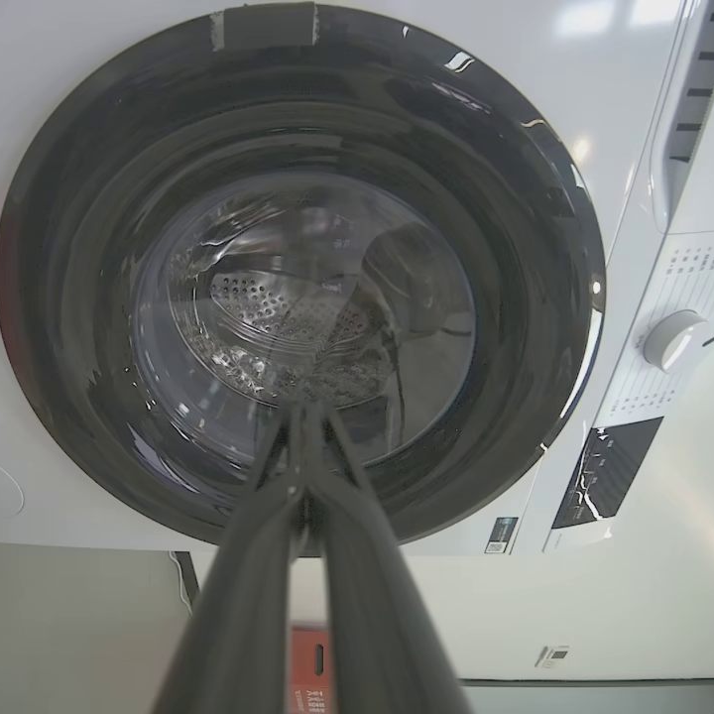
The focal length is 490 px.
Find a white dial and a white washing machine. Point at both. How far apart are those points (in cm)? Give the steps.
White dial: pixel (680, 338), depth: about 43.3 cm
White washing machine: pixel (178, 211), depth: about 39.5 cm
Gap in the image plane: about 45.2 cm
Depth gap = 43.3 - 39.5 = 3.8 cm
Straight-line distance = sqrt(gap in the image plane^2 + depth gap^2) = sqrt(45.2^2 + 3.8^2) = 45.4 cm
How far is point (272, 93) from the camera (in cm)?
32.5
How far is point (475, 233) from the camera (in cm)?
36.8
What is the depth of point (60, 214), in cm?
36.6
